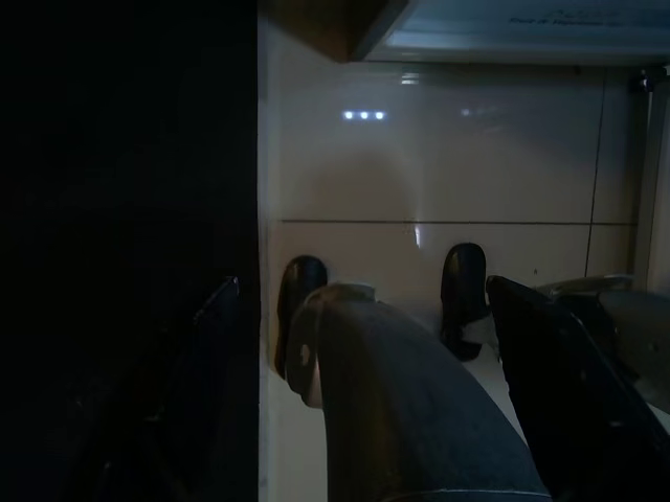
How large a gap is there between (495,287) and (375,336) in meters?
0.09

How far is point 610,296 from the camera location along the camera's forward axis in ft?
1.14

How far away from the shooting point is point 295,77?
606 millimetres

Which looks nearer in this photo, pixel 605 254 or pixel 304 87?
pixel 304 87

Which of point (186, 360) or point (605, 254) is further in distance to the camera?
point (605, 254)

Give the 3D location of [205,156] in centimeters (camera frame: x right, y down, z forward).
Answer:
(-18.8, -13.3, 60.4)

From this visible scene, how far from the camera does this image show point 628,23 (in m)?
0.55

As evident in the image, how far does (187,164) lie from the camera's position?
0.60 meters

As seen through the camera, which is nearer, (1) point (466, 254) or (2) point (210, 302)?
(2) point (210, 302)

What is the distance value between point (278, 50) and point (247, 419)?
21.63 inches

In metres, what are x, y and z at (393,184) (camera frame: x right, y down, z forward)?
(0.083, -0.100, 0.651)

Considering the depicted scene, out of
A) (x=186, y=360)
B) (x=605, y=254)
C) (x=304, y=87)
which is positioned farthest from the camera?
(x=605, y=254)

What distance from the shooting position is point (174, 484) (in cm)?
7.0

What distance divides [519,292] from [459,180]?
59.6 centimetres

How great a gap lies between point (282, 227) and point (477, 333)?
0.34 m

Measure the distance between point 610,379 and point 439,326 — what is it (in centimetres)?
63.8

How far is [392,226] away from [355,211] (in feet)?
0.20

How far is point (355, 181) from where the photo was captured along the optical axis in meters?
0.64

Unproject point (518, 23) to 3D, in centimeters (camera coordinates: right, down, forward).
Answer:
(22.8, -28.7, 53.6)

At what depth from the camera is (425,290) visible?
67.9cm

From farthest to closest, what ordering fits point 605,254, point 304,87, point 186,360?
point 605,254, point 304,87, point 186,360

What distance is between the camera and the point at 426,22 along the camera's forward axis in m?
0.52

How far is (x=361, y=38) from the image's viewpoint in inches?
20.81
